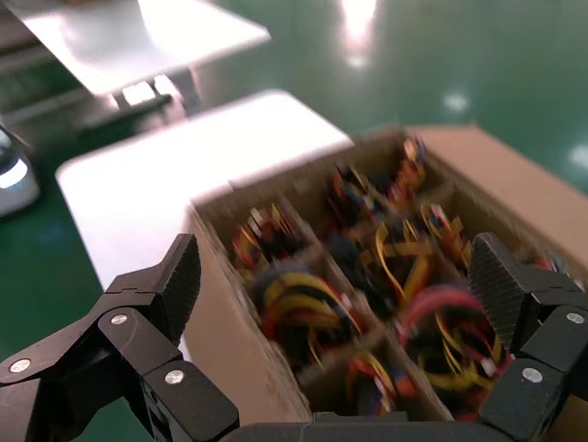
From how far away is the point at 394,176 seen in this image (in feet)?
1.65

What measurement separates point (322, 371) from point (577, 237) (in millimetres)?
258

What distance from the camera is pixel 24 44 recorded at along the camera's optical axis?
6.669 ft

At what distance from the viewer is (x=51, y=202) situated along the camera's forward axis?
6.062 feet

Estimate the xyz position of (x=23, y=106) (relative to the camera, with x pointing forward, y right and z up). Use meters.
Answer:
(2.347, -1.478, 0.626)

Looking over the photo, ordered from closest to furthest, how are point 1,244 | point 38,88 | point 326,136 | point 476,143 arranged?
1. point 476,143
2. point 326,136
3. point 1,244
4. point 38,88

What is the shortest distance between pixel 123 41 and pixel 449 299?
147.6cm

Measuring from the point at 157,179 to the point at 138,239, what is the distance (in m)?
0.17

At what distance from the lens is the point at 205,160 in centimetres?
92.5

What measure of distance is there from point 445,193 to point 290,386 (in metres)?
0.26

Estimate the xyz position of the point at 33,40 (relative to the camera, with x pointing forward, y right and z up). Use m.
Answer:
(2.051, -1.246, 0.864)

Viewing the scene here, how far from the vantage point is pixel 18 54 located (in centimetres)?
204.0

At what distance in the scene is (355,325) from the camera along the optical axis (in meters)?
0.33

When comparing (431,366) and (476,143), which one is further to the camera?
(476,143)

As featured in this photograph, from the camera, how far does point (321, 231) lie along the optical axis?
48.8 centimetres

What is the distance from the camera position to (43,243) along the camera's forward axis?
1677mm

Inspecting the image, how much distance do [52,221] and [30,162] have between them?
0.47 metres

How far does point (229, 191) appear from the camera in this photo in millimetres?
427

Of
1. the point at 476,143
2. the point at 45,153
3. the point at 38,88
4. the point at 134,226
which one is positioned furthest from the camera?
the point at 38,88

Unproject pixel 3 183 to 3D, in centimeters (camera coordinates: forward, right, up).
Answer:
(173.4, -117.5, 15.1)

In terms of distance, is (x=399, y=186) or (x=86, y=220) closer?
(x=399, y=186)

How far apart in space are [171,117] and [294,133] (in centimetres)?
152.5
